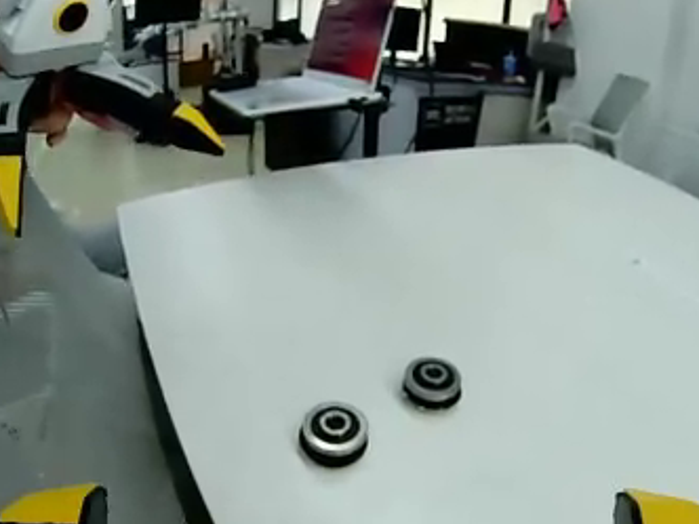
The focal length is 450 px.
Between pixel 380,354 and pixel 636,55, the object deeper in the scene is pixel 636,55.
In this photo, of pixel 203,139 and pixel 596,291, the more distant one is pixel 596,291.
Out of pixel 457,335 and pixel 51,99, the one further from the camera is pixel 457,335.
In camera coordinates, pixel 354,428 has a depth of 0.27 m.
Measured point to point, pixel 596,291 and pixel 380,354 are 0.28 m apart.
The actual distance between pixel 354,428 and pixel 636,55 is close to 2.54 m.
